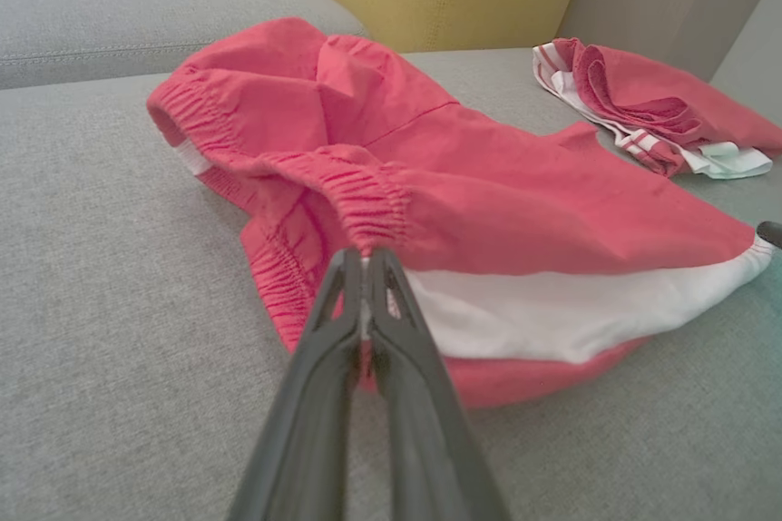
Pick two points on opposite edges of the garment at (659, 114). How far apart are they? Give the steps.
Actual size ≈ 21.2 cm
Edge pixels: (540, 46), (760, 173)
Size in pixels = √((760 − 540)² + (173 − 46)²) = 254 px
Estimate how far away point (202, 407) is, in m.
0.15
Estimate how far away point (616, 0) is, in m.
0.70
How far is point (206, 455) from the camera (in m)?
0.14
